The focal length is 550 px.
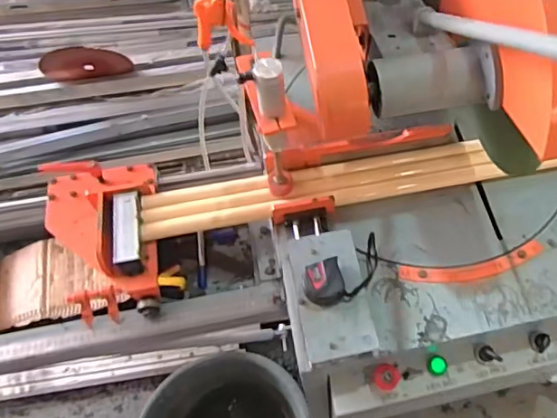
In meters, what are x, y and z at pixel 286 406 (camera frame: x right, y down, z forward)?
(0.027, 0.527, 1.495)

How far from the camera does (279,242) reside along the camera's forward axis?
0.93 m

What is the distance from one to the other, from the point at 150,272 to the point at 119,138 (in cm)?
101.7

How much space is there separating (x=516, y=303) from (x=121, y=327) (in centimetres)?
64.4

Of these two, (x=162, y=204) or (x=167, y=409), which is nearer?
(x=162, y=204)

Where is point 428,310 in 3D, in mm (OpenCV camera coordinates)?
(239, 162, 850)

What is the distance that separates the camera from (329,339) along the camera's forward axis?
815 mm

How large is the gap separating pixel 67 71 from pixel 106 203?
3.691 feet

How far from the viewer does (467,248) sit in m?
0.89

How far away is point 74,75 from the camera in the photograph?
6.284ft

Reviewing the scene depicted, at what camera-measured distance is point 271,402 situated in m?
1.50

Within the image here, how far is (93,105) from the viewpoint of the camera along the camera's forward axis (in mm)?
1875

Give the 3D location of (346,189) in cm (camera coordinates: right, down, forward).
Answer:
(11.9, -3.3, 92.8)

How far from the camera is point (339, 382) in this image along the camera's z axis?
36.49 inches

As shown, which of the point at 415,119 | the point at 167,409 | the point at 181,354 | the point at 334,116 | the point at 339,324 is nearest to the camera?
the point at 334,116

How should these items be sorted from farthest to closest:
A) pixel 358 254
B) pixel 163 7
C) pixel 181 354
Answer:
pixel 163 7
pixel 181 354
pixel 358 254

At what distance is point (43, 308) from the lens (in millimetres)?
992

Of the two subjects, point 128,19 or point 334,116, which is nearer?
point 334,116

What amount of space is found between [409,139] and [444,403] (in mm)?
815

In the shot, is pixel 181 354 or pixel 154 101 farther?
pixel 154 101

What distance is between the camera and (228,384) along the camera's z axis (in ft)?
4.84

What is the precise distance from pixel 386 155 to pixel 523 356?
1.376 feet

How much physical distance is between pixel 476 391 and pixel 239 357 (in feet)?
2.07
